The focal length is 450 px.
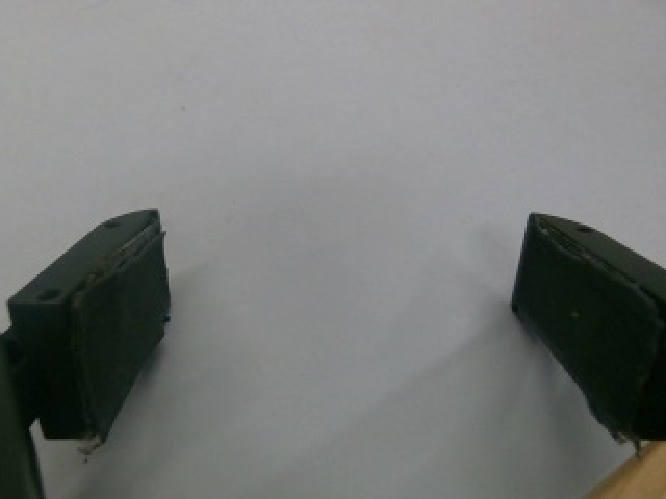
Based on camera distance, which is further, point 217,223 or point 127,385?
point 217,223

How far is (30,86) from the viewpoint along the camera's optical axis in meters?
0.14

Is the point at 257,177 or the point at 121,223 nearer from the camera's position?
the point at 121,223

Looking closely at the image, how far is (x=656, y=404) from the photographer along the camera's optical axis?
0.07 meters

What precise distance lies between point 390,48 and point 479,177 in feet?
0.21

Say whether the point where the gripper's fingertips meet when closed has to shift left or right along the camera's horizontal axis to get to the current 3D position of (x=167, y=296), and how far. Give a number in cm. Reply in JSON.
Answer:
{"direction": "left", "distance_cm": 3.6}

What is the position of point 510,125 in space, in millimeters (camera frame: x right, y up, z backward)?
(56, 39, -144)

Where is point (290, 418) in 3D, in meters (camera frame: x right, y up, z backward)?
(-0.009, -0.034, -0.091)

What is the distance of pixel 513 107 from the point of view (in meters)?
0.15

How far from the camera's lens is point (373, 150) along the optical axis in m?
0.14

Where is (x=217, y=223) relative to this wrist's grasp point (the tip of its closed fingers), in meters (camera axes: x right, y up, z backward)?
(-0.030, 0.002, -0.009)

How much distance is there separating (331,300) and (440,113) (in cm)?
7.6

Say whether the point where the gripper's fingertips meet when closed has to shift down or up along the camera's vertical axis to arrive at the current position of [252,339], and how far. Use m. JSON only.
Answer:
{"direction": "down", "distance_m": 0.025}

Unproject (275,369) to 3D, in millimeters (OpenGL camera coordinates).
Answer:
(-12, -26, -97)

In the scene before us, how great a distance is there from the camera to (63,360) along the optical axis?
0.06 metres

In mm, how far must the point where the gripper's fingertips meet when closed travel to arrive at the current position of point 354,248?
10

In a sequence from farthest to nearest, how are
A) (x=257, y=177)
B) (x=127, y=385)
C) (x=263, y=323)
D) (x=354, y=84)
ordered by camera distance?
1. (x=354, y=84)
2. (x=257, y=177)
3. (x=263, y=323)
4. (x=127, y=385)

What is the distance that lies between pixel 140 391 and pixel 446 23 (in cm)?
16.6

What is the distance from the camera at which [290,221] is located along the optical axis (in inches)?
4.67

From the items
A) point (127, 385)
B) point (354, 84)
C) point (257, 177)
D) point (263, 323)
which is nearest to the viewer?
point (127, 385)

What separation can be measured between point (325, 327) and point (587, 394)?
0.05 m

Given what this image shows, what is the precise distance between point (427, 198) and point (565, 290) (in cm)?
5.3

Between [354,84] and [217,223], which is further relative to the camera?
[354,84]

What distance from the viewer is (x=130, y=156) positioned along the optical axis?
0.13 meters

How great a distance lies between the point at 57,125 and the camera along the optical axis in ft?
0.44

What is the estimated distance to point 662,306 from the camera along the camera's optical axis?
61mm

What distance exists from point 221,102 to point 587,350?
0.12 m
